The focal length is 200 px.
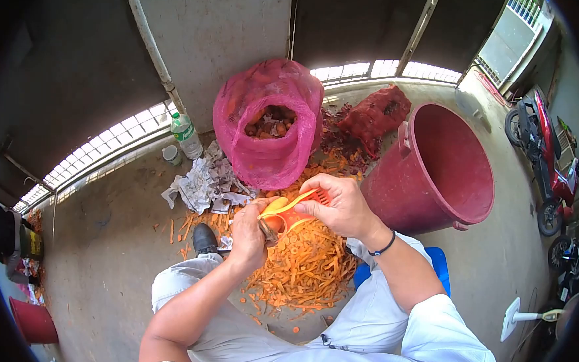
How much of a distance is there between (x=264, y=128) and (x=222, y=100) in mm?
194

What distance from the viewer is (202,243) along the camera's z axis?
0.762m

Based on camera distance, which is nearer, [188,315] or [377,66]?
[188,315]

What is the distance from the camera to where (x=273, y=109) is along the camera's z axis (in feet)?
2.608

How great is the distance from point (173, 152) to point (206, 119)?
9.63 inches

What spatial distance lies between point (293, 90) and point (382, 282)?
2.064ft

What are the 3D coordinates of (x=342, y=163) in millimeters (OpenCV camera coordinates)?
(275, -88, 1022)

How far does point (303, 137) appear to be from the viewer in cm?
64.0

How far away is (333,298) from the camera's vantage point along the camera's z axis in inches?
30.43

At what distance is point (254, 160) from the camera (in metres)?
0.789

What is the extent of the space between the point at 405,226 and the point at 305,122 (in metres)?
0.512

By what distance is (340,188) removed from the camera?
279 millimetres

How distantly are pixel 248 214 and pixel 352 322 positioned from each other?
0.366m

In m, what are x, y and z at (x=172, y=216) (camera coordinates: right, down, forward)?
(-0.569, 0.173, 0.862)

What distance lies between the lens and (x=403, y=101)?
1.112 metres

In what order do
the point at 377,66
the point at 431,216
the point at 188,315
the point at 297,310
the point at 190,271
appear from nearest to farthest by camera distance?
the point at 188,315 → the point at 190,271 → the point at 431,216 → the point at 297,310 → the point at 377,66

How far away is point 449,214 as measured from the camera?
1.341 ft

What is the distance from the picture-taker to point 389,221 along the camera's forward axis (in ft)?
2.351

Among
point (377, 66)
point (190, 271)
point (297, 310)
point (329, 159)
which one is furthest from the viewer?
point (377, 66)

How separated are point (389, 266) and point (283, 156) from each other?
1.782 ft

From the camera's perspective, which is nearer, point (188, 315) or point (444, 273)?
point (188, 315)

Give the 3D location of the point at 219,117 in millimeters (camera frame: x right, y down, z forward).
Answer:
(-253, -228, 680)
